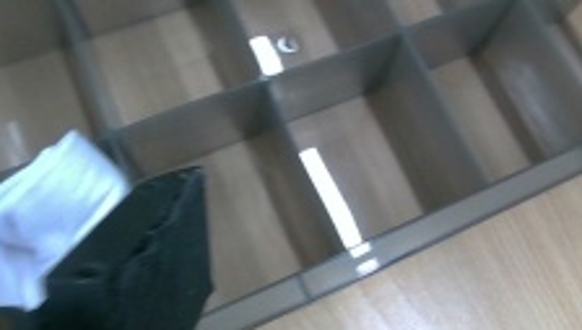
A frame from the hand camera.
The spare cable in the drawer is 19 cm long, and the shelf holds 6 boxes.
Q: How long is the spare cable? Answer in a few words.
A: 19 cm
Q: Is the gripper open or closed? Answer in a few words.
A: can't tell from this view
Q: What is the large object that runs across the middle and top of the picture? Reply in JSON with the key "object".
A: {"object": "transparent grey compartment tray"}
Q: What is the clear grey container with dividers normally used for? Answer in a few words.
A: sorting and storing small items
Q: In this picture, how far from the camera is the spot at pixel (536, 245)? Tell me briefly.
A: Maybe 24.8 centimetres.
